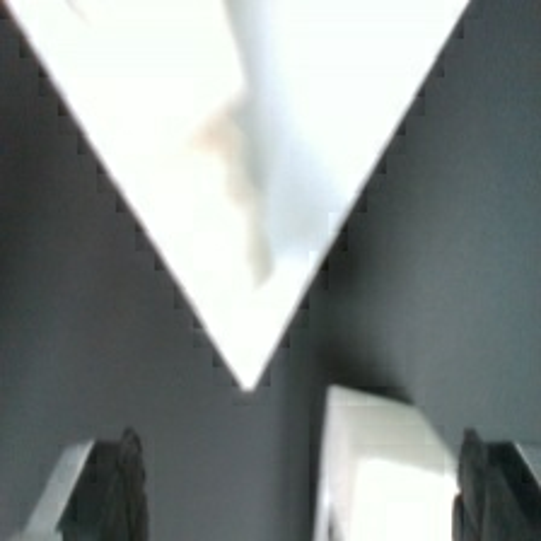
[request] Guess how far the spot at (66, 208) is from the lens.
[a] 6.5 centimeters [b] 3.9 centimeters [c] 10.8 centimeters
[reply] [c] 10.8 centimeters
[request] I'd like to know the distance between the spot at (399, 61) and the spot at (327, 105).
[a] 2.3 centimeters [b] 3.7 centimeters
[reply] [a] 2.3 centimeters
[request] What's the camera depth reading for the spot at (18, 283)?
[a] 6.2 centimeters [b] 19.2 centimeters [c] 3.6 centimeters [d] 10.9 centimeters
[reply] [d] 10.9 centimeters
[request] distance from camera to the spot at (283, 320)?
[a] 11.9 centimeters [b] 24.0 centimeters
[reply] [a] 11.9 centimeters
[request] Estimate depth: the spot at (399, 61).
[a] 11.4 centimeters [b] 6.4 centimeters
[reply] [a] 11.4 centimeters
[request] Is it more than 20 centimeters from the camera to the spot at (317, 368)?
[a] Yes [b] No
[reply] [b] No
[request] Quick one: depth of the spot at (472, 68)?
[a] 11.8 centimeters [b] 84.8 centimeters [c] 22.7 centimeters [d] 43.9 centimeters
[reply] [a] 11.8 centimeters
